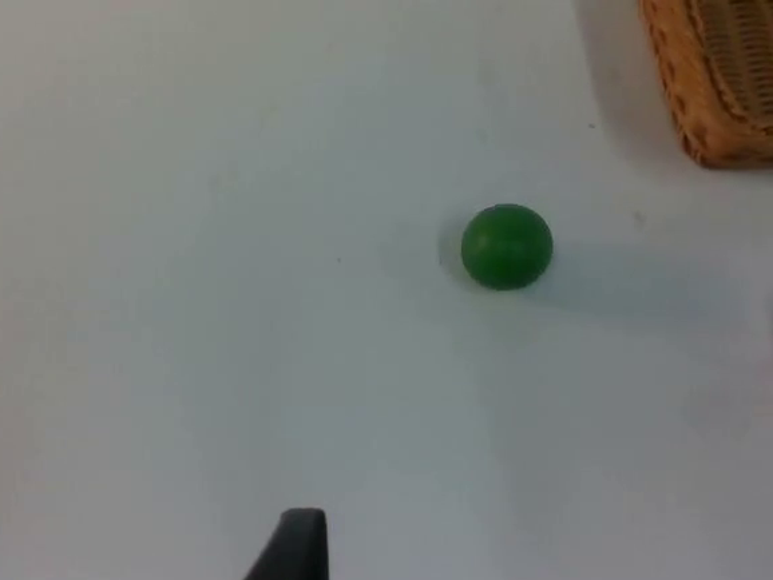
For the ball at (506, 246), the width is 4.4 cm.
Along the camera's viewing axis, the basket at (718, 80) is 42.2 cm out.
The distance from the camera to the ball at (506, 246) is 39.2 cm.
